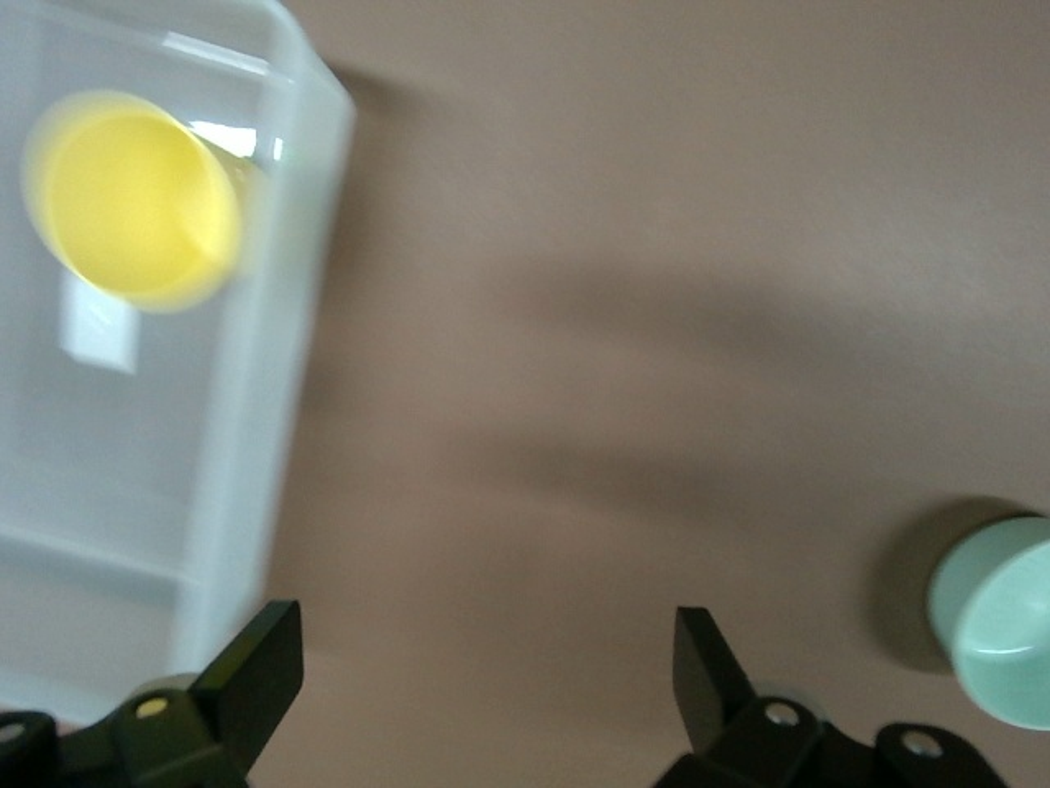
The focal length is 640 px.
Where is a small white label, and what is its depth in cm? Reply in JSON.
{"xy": [95, 320], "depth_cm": 34.6}
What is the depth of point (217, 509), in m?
0.28
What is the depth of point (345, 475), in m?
0.37
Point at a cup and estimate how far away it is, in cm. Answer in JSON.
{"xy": [1011, 614], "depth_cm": 38.1}
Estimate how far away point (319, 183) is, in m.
0.30
